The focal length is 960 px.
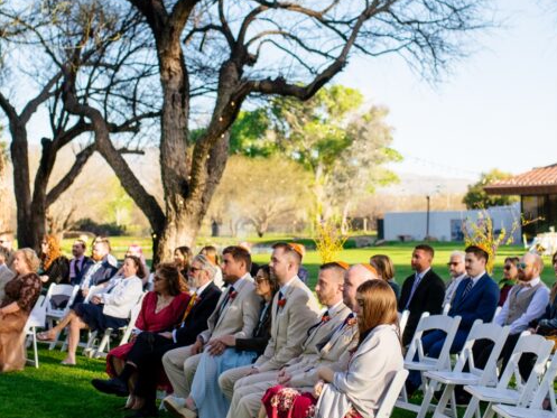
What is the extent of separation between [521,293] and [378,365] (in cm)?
388

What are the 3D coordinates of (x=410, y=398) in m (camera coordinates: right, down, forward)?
(1.16, 1.66, 8.47)

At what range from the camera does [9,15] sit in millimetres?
17412

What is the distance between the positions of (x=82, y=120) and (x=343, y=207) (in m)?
41.3

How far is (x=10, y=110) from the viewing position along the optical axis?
782 inches

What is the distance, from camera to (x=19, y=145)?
20.6 m

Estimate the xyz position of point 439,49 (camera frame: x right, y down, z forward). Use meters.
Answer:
(2.68, -2.65, 15.79)

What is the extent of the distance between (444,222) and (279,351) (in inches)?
1829

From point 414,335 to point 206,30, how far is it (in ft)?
40.1

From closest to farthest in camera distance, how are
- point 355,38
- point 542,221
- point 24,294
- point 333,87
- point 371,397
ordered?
1. point 371,397
2. point 24,294
3. point 355,38
4. point 542,221
5. point 333,87

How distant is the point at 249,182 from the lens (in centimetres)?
6293

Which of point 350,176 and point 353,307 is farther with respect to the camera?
point 350,176

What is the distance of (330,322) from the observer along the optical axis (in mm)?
6070

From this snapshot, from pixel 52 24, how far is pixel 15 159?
3.84m

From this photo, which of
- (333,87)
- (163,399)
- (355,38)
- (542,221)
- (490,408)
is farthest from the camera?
(333,87)

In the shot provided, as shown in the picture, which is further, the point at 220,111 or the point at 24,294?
the point at 220,111

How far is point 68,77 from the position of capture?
723 inches

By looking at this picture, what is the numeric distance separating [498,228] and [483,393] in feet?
132

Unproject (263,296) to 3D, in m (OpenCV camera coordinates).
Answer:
(-0.11, 0.64, 7.09)

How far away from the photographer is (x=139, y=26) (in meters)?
20.1

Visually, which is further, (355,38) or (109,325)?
(355,38)

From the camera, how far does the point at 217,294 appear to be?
26.0 ft

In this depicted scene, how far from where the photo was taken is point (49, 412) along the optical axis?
7.67 m
